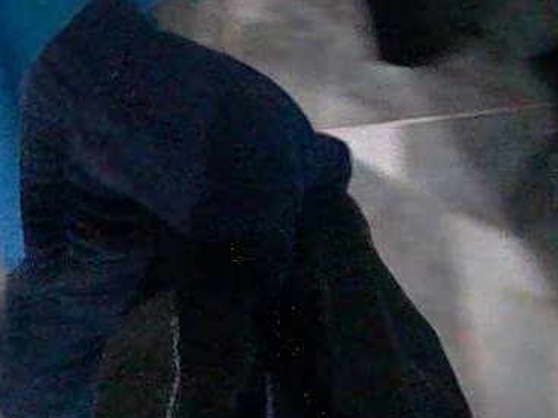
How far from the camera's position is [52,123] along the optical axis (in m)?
0.08

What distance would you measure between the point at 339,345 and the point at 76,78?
49 millimetres

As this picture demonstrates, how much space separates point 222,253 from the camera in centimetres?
7.0

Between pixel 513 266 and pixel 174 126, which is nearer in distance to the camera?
pixel 174 126

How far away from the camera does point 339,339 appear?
64mm

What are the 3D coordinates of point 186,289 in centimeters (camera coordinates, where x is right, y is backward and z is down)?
(-1.0, -6.5, 0.8)

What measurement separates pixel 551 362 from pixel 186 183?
815 mm

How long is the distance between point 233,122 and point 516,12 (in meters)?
0.90

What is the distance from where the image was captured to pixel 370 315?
0.07 m

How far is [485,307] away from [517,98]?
35.0cm

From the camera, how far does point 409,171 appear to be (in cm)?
87.7

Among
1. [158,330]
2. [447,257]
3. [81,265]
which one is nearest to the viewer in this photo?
[158,330]

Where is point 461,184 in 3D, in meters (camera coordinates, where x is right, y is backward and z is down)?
(0.249, -0.882, -0.035)

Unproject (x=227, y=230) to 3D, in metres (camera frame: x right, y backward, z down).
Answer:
(-0.006, -0.070, 0.002)

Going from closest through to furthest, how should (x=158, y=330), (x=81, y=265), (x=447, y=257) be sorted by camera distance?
(x=158, y=330), (x=81, y=265), (x=447, y=257)

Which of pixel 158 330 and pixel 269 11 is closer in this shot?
pixel 158 330

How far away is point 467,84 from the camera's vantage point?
97.1cm

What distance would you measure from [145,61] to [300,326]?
40 mm

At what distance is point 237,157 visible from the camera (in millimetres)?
70

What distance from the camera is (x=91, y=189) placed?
0.08 m

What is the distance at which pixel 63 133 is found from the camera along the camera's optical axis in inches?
3.24

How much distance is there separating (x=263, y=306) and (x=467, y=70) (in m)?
0.99

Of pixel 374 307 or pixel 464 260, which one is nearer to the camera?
pixel 374 307
